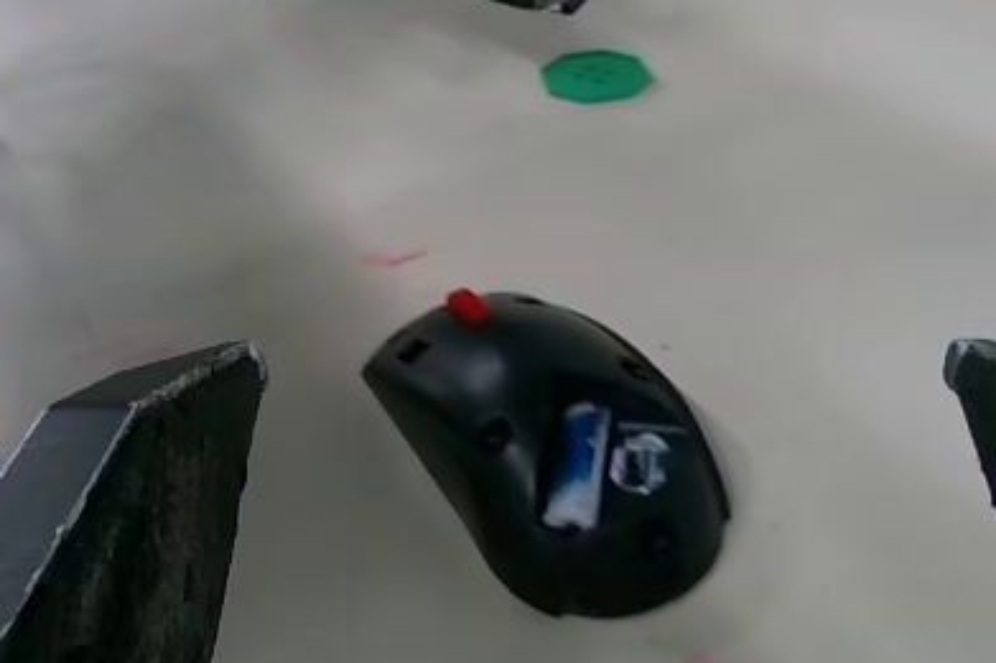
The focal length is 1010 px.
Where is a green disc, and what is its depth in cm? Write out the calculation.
Location: (587, 77)
Edge pixels: (543, 77), (650, 77)
Apparent size = 650 − 543 = 107 px
Real size ≈ 4.6 cm
Depth = focal length × real size / apparent size = 1010 × 4.6 / 107 = 43.4 cm
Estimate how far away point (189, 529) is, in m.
0.08
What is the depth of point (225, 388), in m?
0.09
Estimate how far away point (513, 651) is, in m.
0.21
